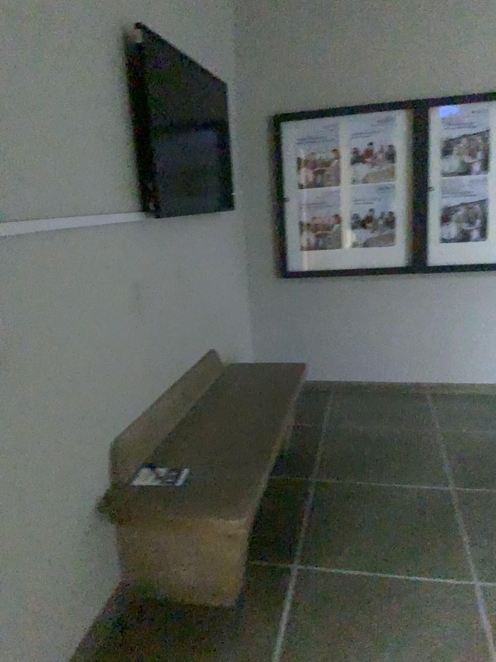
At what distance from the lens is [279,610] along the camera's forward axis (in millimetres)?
1979

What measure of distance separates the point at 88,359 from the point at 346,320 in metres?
2.46

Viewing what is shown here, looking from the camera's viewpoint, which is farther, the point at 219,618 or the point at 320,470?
the point at 320,470

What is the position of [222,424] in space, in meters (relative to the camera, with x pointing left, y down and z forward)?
(0.11, 0.46, 2.50)

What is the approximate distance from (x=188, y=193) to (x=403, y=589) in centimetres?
200

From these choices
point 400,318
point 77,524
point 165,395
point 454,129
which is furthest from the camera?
point 400,318

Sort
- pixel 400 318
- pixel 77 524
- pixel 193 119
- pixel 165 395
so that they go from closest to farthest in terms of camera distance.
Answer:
pixel 77 524 → pixel 165 395 → pixel 193 119 → pixel 400 318

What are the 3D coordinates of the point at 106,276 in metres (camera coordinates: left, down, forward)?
(0.53, -0.18, 2.07)

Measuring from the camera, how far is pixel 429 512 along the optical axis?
2527 millimetres

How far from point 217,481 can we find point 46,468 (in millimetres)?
602

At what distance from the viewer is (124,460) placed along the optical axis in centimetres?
212

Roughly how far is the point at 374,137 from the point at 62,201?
101 inches

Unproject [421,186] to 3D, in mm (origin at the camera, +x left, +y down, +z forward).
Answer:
(-1165, -919, 3678)

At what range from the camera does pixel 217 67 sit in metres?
3.52

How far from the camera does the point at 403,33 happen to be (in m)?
3.52

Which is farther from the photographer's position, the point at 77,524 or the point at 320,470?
the point at 320,470

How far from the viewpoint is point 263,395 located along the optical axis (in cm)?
284

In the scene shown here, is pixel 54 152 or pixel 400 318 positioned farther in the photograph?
pixel 400 318

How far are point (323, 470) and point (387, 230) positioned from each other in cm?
176

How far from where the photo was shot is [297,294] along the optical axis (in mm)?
4062

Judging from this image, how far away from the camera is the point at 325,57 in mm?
3650

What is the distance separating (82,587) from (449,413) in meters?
2.59

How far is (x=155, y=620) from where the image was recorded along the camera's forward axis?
196cm
